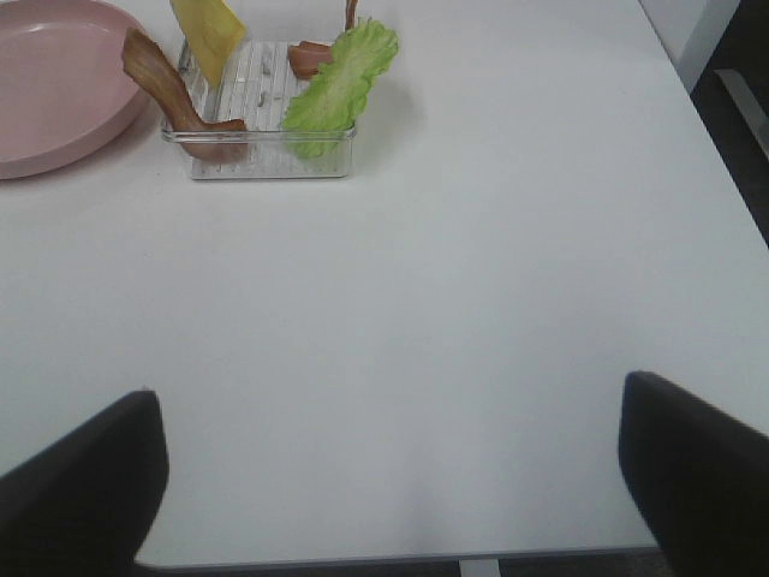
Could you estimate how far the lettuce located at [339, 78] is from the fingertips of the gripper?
approximately 36.5 centimeters
